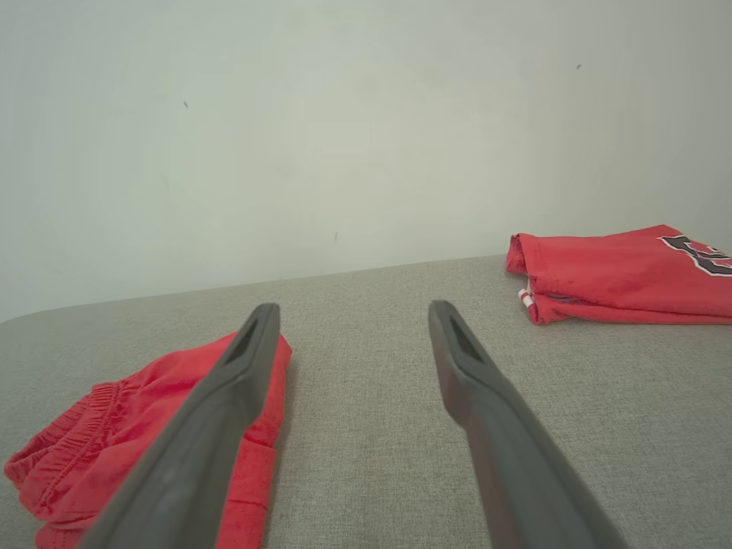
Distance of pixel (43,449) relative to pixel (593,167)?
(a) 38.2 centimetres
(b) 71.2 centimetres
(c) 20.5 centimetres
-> b
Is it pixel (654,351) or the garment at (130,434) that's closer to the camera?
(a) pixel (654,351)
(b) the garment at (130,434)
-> b
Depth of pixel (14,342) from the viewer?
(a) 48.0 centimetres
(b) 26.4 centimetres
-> a
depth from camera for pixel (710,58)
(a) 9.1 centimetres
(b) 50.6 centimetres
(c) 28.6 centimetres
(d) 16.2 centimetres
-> b
